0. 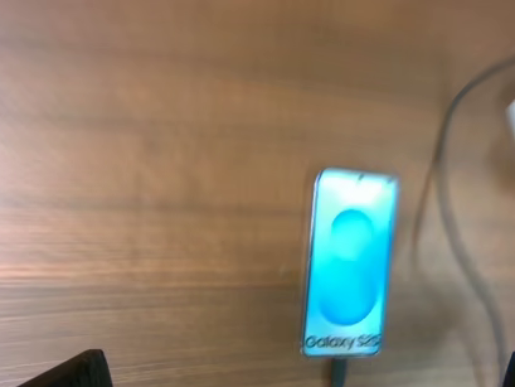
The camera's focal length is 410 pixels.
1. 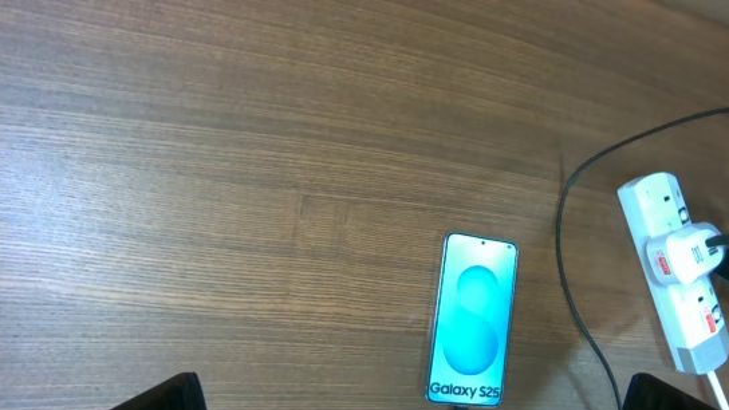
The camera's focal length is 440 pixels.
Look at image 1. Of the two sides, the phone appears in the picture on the right.
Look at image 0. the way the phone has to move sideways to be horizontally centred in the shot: left.
